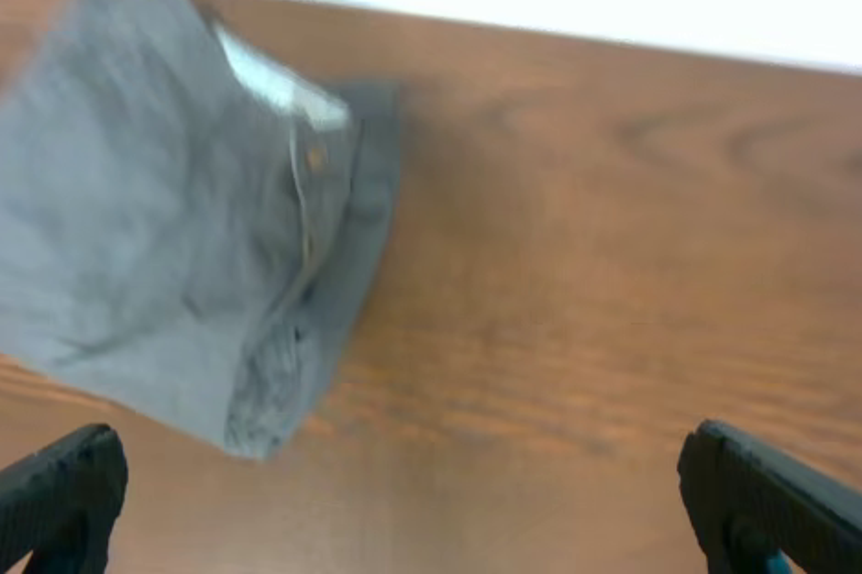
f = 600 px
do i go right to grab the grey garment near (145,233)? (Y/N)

N

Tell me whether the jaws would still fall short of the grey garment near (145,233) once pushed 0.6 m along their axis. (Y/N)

N

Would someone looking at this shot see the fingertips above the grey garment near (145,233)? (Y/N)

N

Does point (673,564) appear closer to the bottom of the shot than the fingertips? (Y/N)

Y

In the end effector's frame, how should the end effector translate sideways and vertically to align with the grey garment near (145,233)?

0.161 m left, 0.084 m down

